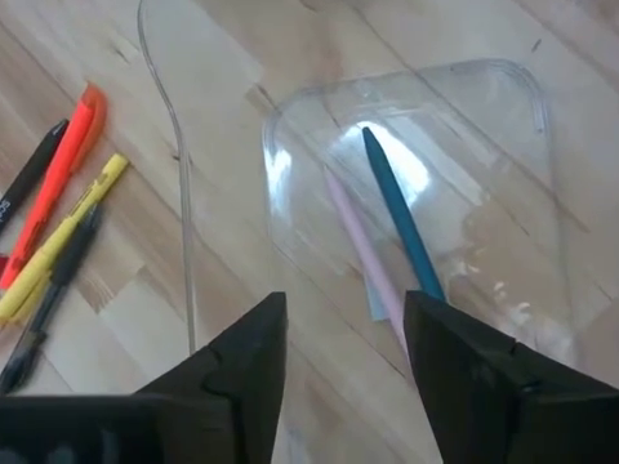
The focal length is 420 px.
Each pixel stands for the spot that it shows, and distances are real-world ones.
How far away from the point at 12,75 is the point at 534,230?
0.332 m

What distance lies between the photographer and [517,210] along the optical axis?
21.1 cm

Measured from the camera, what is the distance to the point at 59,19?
270mm

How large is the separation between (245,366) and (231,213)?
17.9 centimetres

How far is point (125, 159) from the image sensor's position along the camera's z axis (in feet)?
0.818

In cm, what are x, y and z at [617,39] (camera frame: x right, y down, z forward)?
(15.3, -9.6, 20.8)

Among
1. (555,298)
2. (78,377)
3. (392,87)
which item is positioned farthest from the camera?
(78,377)

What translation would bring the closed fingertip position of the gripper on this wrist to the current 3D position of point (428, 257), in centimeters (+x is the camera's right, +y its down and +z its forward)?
(5.2, -0.6, 10.7)

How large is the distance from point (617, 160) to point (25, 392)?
0.357m

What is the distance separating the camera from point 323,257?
0.227 meters

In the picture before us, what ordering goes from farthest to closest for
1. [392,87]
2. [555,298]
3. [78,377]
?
[78,377] > [392,87] > [555,298]

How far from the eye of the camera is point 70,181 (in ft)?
0.851

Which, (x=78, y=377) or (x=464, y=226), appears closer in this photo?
(x=464, y=226)

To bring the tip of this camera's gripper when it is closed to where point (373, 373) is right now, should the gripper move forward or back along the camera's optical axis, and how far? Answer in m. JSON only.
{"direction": "forward", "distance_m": 0.109}

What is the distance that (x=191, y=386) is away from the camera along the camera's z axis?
60mm

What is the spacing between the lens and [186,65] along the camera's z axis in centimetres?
25.1

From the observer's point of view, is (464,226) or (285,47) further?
(285,47)

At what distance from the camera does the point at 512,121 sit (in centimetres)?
21.5

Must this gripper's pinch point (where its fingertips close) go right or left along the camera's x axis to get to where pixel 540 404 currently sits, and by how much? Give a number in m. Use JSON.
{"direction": "right", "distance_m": 0.020}

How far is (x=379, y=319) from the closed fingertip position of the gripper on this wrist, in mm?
116

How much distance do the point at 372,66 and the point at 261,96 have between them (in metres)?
0.064

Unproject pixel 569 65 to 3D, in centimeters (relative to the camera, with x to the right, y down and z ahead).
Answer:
(13.1, -8.5, 21.2)

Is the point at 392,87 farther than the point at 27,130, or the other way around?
the point at 27,130

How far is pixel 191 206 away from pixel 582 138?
0.210 meters

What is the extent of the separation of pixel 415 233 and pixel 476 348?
0.148 metres

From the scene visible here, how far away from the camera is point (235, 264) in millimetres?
236

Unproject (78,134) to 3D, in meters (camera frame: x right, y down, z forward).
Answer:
(-0.141, -0.059, 0.252)
